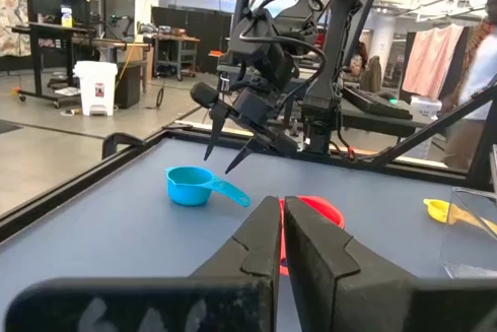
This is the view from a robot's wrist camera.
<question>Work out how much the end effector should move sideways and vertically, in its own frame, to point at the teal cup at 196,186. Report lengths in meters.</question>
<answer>0.09 meters to the left and 0.16 meters down</answer>
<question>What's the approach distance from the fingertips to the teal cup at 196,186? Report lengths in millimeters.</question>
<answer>343 millimeters</answer>
